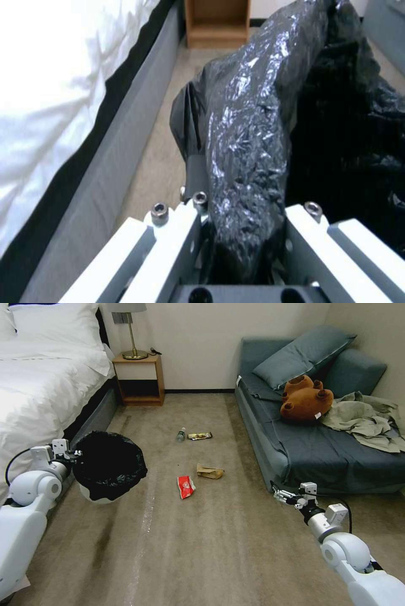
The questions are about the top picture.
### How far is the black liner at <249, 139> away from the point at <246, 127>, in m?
0.004 m.

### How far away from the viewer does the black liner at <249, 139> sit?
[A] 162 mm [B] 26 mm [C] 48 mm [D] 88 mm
[D]

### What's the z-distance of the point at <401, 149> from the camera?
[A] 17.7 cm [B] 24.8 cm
[A]

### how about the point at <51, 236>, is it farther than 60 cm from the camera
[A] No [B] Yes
[A]

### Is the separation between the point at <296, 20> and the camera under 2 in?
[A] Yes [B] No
[B]

